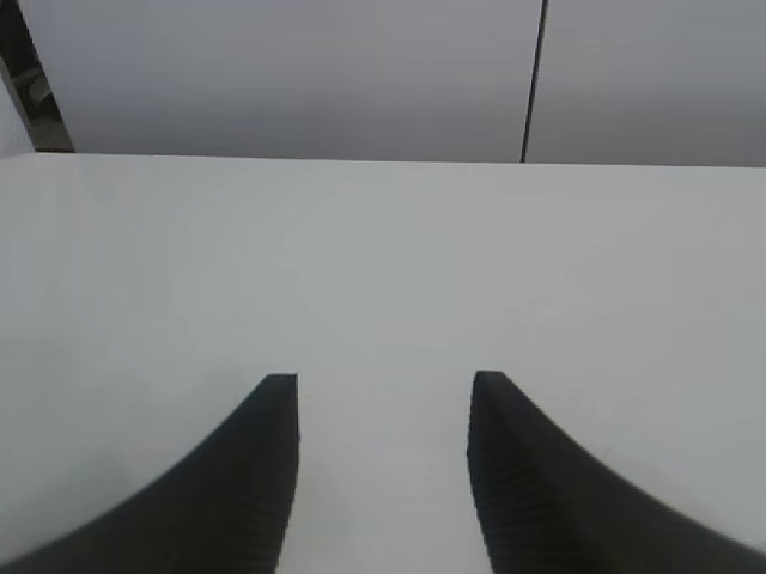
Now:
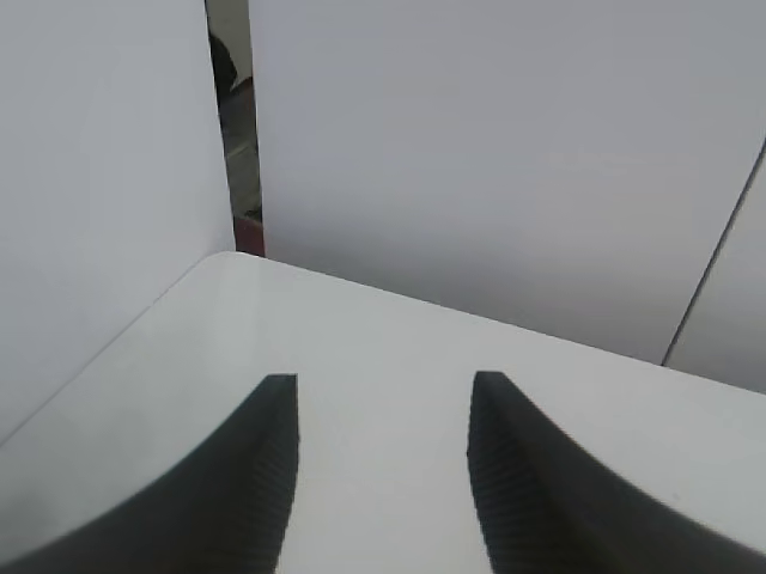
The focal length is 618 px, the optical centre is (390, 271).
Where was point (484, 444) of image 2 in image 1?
on the gripper
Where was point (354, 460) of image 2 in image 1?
[179, 315]
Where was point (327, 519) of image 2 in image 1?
[149, 375]
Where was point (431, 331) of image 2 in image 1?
[263, 184]
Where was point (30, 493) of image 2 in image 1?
out of view
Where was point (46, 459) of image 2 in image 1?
out of view
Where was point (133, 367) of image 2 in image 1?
out of view
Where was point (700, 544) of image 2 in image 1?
on the gripper
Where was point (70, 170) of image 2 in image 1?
out of view
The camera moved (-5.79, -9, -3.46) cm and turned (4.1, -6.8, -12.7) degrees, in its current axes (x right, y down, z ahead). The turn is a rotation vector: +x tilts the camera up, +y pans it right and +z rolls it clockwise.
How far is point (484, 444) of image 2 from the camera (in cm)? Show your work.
In image 1: it moves with the camera, so can't triangulate
Depth ≈ 10.9 cm
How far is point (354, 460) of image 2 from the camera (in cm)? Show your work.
In image 1: (179, 315)
Lens distortion: small
Corrected for the turn = (179, 315) rotated by (-4.1, 6.8, 12.7) degrees = (248, 319)
Disparity in y = 319 − 460 = -141 px
Pixels from centre = 319 − 271 = 48 px
Depth = (focal length × move down − pixels from centre × move ahead) / disparity = (618 × (-9) − 48 × (-3.46)) / (-141) = (-5562 − (-166.08)) / (-141) = -5395.92 / (-141) = 38.3 cm
